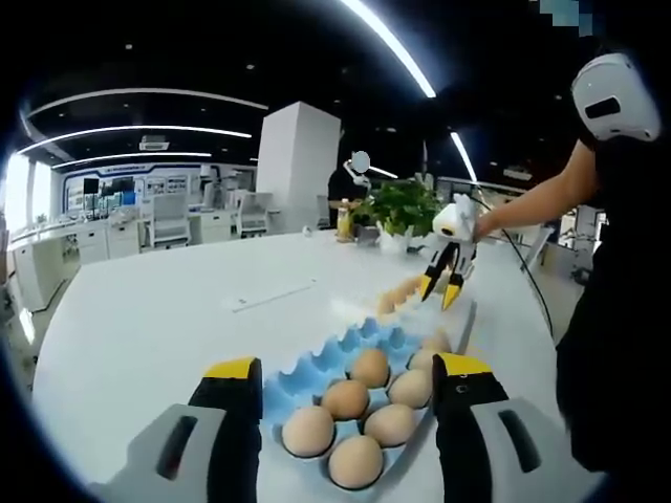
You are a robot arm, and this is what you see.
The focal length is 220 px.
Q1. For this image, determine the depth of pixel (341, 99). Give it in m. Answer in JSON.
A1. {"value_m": 3.39}

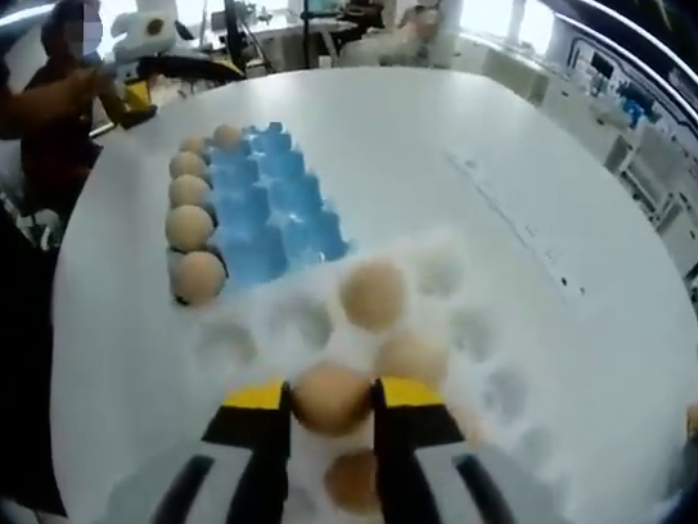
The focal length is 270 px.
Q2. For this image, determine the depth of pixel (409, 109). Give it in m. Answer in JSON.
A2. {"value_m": 0.42}

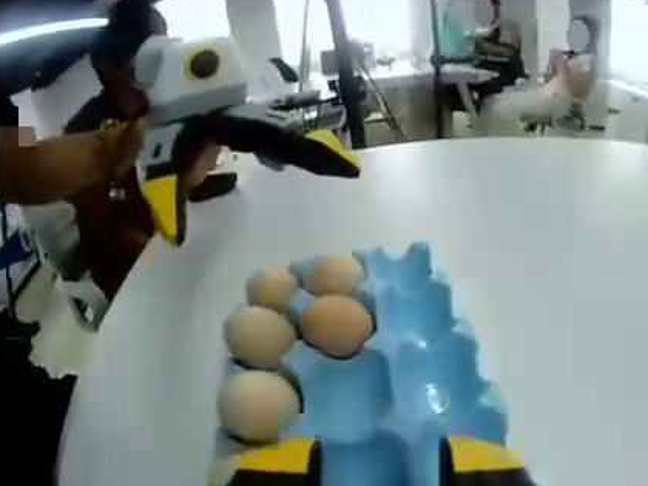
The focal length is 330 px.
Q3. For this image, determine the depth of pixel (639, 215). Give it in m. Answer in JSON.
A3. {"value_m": 0.26}

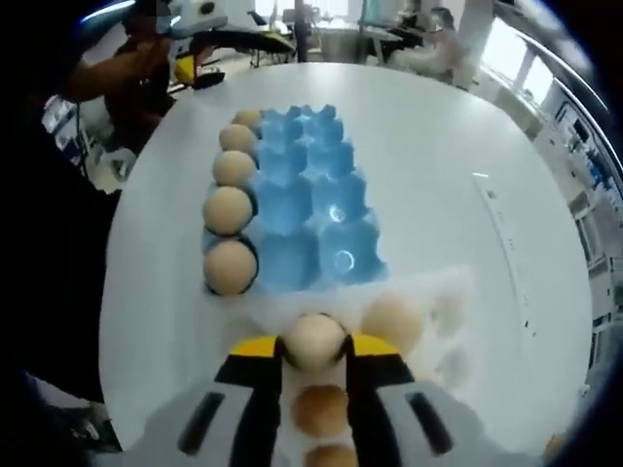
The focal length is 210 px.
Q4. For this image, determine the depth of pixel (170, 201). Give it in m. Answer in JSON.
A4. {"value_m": 0.21}

